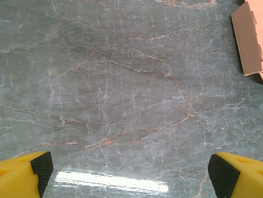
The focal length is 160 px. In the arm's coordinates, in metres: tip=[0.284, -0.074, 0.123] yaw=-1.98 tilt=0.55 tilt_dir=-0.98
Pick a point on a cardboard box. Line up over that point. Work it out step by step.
Cardboard box: at (250, 37)
Spot straight below the gripper: (103, 127)
Gap right in the image ≈ 0.211 m
Gap up in the image ≈ 0.122 m
Image right, in the arm's axes = (cos(yaw), sin(yaw)) = (cos(-1.98), sin(-1.98)) = (-0.398, -0.917)
Image up, in the arm's axes = (-sin(yaw), cos(yaw)) = (0.917, -0.398)
Move = gap right * image right + gap up * image up = 0.211 * (-0.398, -0.917) + 0.122 * (0.917, -0.398) = (0.028, -0.242) m
Goal = tip + move = (0.284, -0.074) + (0.028, -0.242) = (0.312, -0.316) m
Length of the move = sqrt(0.028^2 + (-0.242)^2) = 0.244 m
Lined up already (within 0.02 m)? 0.244 >= 0.02, so no
